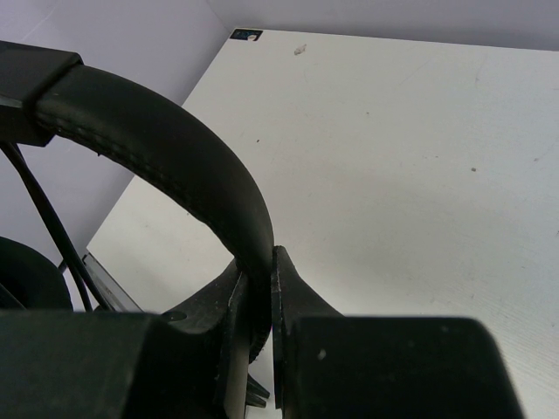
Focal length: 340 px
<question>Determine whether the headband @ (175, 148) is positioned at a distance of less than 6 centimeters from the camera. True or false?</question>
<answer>False.</answer>
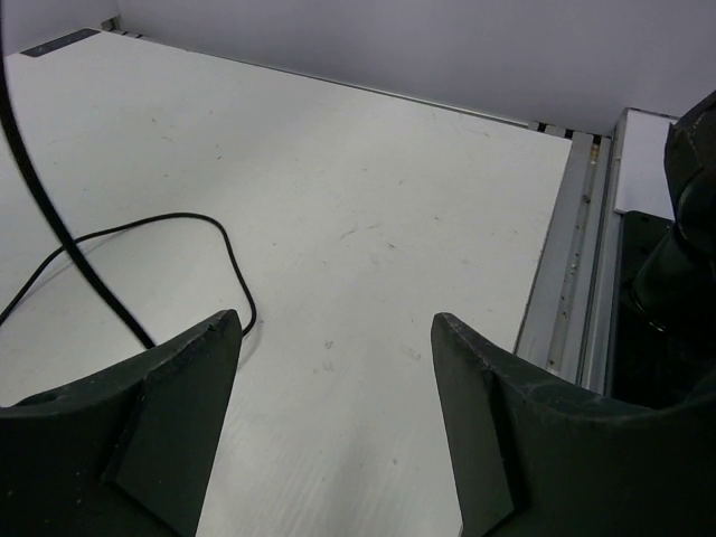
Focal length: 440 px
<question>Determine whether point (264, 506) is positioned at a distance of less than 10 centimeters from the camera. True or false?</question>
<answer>False.</answer>
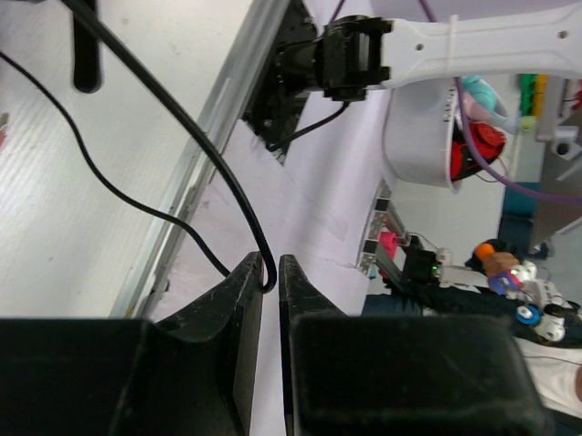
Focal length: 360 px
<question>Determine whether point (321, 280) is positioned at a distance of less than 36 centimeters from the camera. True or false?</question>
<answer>False.</answer>
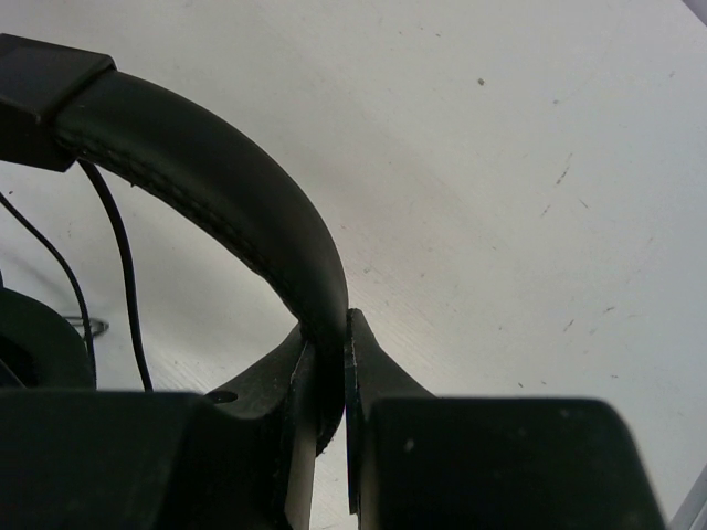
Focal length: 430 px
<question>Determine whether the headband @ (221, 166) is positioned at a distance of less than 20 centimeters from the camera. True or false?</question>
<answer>True.</answer>
